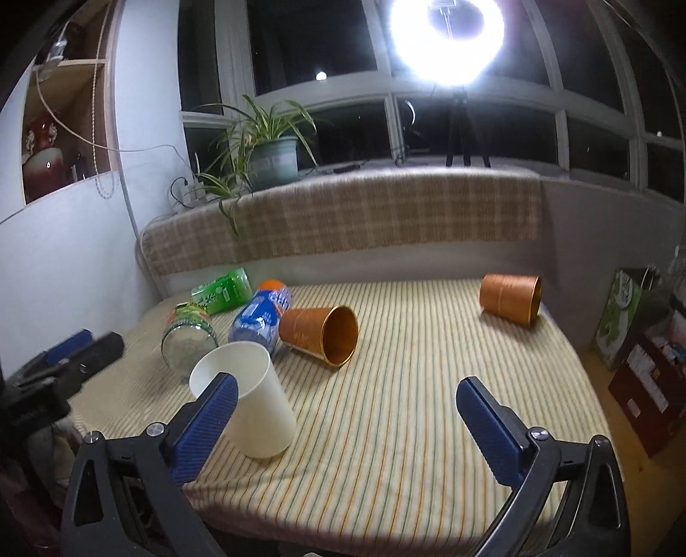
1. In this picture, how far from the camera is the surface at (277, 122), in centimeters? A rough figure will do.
Roughly 52 cm.
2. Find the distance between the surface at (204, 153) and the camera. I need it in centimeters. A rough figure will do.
Looks like 86 cm.
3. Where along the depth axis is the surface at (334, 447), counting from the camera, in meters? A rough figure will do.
Estimated at 0.22 m.
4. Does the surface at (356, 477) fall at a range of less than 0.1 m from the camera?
No
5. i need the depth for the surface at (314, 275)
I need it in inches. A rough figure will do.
The camera is 21 in from the surface at (314, 275).
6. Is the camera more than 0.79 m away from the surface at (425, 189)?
No
